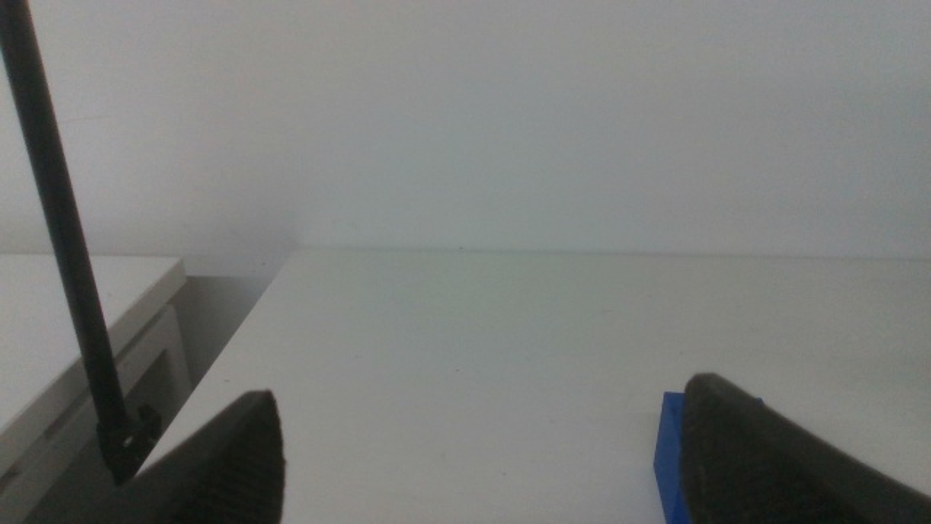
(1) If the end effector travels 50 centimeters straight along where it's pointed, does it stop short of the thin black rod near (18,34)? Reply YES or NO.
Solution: NO
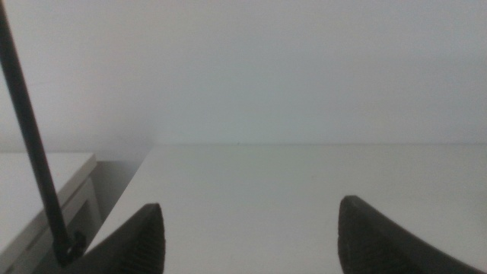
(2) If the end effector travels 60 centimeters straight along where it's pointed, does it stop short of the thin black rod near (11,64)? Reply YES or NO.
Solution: NO
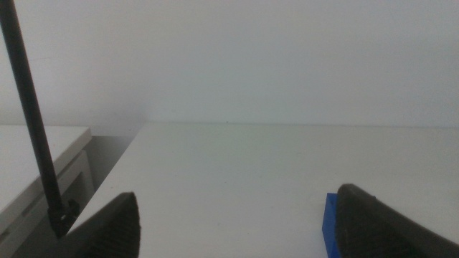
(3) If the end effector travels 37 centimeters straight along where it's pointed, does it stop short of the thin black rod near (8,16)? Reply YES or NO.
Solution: NO
